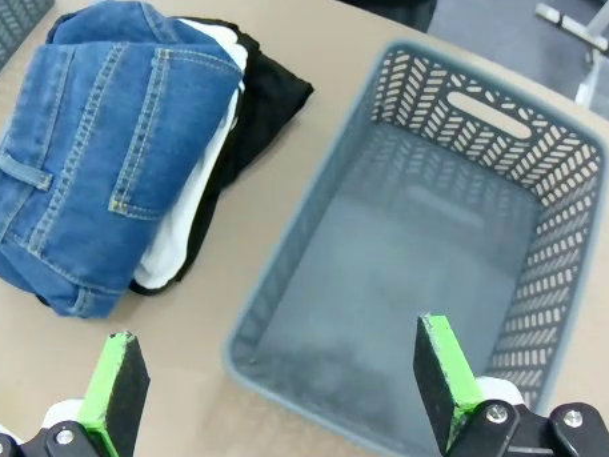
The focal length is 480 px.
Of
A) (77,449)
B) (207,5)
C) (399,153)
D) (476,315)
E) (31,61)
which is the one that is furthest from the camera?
(207,5)

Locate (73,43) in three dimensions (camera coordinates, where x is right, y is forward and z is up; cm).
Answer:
(-20.0, 36.6, 15.9)

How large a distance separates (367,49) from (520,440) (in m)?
0.504

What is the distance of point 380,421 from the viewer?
1.334 feet

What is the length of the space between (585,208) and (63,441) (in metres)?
0.408

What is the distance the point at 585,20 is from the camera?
1701 millimetres

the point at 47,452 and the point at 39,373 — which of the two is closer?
the point at 47,452

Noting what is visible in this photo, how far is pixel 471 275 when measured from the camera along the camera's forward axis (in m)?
0.449

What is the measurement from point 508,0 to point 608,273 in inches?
65.44

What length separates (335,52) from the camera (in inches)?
20.62

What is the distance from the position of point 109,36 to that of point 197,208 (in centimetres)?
17.3

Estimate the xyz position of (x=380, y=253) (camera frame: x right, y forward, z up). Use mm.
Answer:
(71, 452, -24)

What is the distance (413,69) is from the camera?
40.5cm

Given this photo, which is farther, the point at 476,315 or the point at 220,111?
the point at 476,315

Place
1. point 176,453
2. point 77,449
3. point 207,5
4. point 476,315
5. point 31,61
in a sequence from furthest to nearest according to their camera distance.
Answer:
point 207,5, point 476,315, point 176,453, point 31,61, point 77,449

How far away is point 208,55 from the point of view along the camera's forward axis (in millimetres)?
345

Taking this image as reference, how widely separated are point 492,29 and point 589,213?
5.156ft

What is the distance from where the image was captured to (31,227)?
1.057ft

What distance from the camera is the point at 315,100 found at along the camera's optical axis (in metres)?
0.502

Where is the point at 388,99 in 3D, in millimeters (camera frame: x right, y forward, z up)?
(82, 456, 125)

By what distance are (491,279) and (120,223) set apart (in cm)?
33.9

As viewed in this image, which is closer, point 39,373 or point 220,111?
point 220,111

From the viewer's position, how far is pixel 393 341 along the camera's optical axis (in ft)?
1.405
